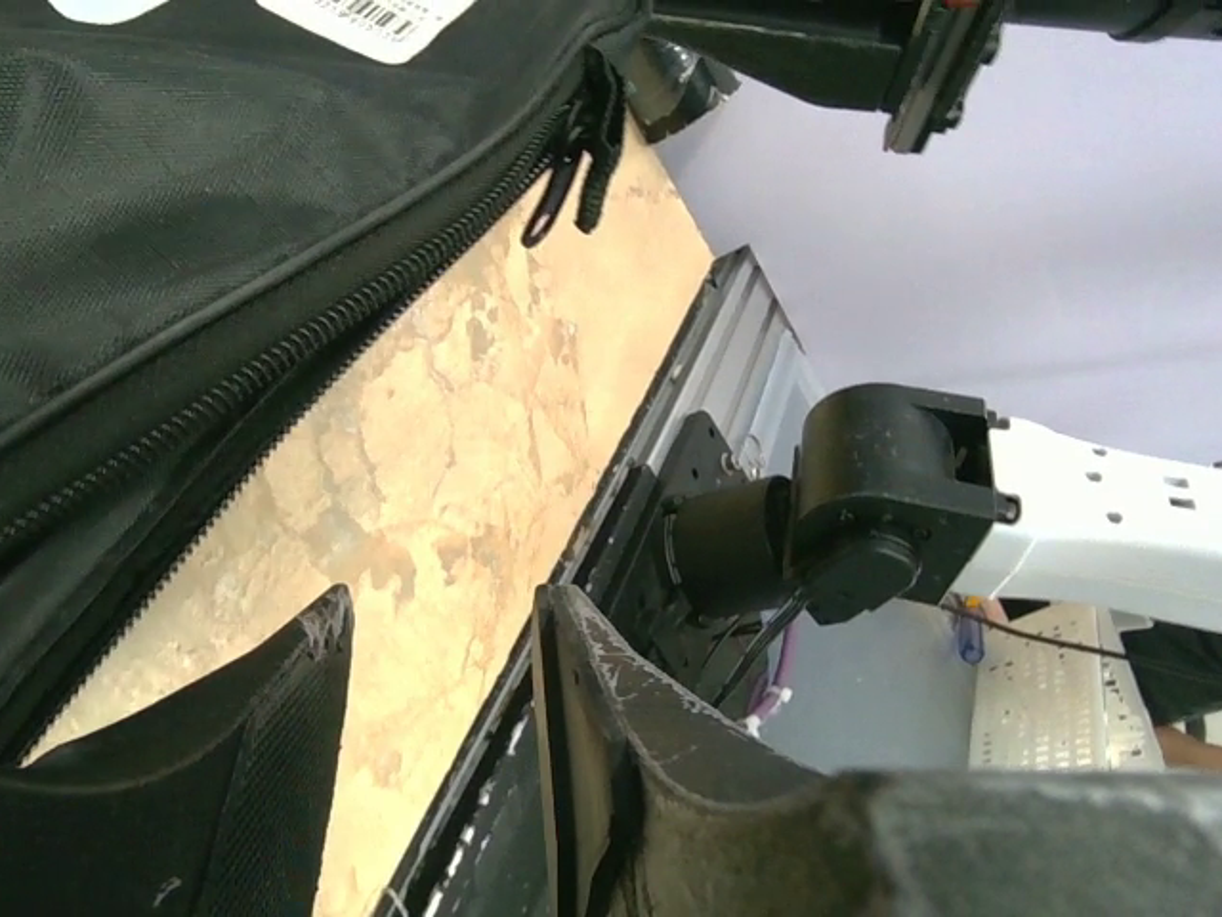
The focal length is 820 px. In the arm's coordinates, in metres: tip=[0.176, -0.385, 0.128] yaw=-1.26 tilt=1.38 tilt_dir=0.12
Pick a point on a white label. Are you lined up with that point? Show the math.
White label: pixel (386, 42)
Going straight down, the gripper lands at: (160, 695)
Error right in the picture ≈ -0.037 m (measured in the arm's xy plane; from this camera angle, the point appears right of the landing spot)
Error up in the picture ≈ 0.103 m
Picture right, in the arm's axes = (cos(yaw), sin(yaw)) = (cos(-1.26), sin(-1.26)) = (0.306, -0.952)
Picture up, in the arm's axes = (-sin(yaw), cos(yaw)) = (0.952, 0.306)
Move = error right × picture right + error up × picture up = -0.037 × (0.306, -0.952) + 0.103 × (0.952, 0.306) = (0.087, 0.067) m
Target = tip + move = (0.176, -0.385) + (0.087, 0.067) = (0.263, -0.318) m
Length of the move = √(0.087² + 0.067²) = 0.110 m
Lined up (within 0.02 m)? 0.110 ≥ 0.02, so no
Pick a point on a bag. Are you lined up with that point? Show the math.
Bag: pixel (60, 237)
Going straight down, the gripper lands at: (160, 695)
Error right in the picture ≈ -0.078 m
Error up in the picture ≈ 0.034 m
Picture right, in the arm's axes = (cos(yaw), sin(yaw)) = (cos(-1.26), sin(-1.26)) = (0.306, -0.952)
Picture up, in the arm's axes = (-sin(yaw), cos(yaw)) = (0.952, 0.306)
Move = error right × picture right + error up × picture up = -0.078 × (0.306, -0.952) + 0.034 × (0.952, 0.306) = (0.009, 0.085) m
Target = tip + move = (0.176, -0.385) + (0.009, 0.085) = (0.185, -0.300) m
Length of the move = √(0.009² + 0.085²) = 0.085 m
Lined up (within 0.02 m)? 0.085 ≥ 0.02, so no
